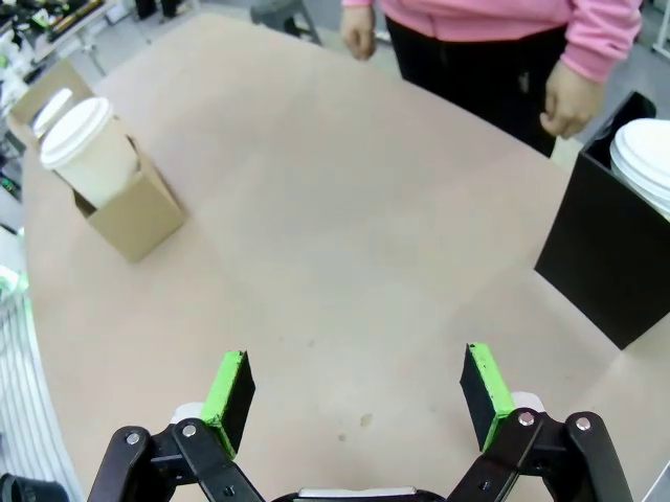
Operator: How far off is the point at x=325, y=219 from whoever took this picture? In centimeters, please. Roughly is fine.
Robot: Around 38 centimeters.
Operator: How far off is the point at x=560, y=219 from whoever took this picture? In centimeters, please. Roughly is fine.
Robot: Around 24 centimeters.
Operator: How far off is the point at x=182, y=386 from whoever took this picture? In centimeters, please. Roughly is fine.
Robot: Around 32 centimeters.
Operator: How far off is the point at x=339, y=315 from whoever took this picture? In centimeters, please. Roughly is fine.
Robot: Around 32 centimeters.
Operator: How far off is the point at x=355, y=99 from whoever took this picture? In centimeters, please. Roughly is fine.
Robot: Around 47 centimeters.
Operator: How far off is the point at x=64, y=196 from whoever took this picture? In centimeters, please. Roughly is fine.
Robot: Around 54 centimeters.
